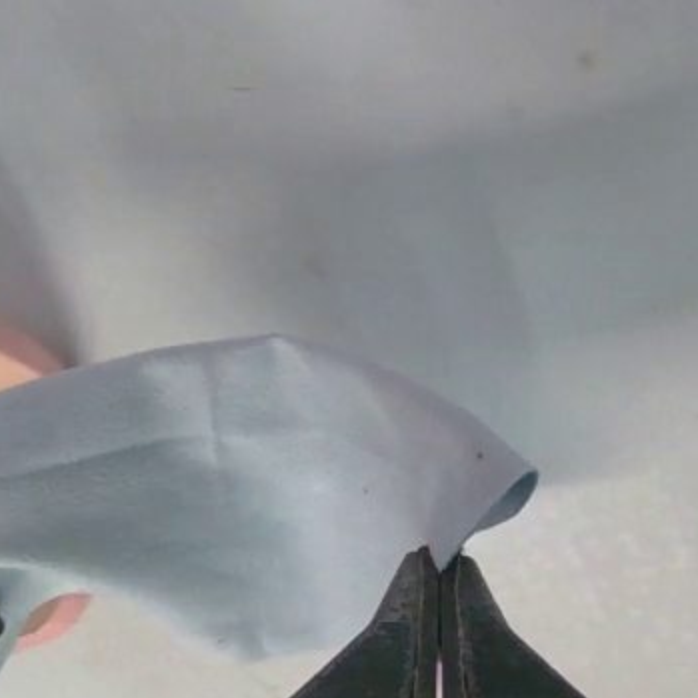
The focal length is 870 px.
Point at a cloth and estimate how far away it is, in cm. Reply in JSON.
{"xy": [215, 479], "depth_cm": 15.6}
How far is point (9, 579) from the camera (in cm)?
15.2
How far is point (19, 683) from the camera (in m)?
0.343
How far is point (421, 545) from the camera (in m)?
0.143
